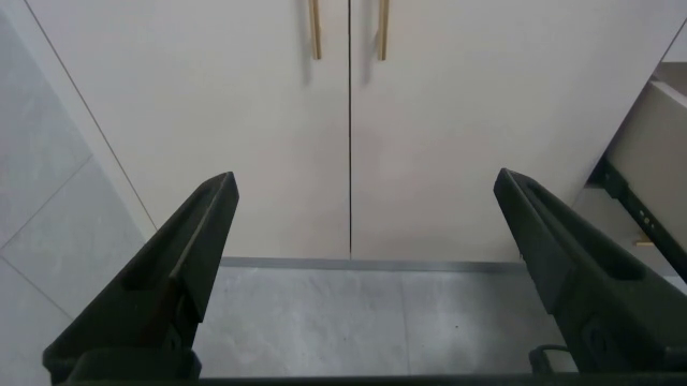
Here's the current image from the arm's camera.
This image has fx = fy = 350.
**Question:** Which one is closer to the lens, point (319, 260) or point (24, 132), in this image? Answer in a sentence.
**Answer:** Of point (24, 132) and point (319, 260), the one nearer the lens is point (24, 132).

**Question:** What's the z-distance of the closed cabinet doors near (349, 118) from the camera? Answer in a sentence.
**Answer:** The closed cabinet doors near (349, 118) appear at a camera distance of 51.4 cm.

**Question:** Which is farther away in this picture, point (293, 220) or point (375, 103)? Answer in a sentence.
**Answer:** Between point (293, 220) and point (375, 103), the object deeper in the scene is point (293, 220).

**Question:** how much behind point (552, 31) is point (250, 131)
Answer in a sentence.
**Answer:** The extra depth of point (250, 131) over point (552, 31) is 10.8 cm.

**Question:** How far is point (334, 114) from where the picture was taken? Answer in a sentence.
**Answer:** From the look of it, point (334, 114) is 50.9 cm from the camera.

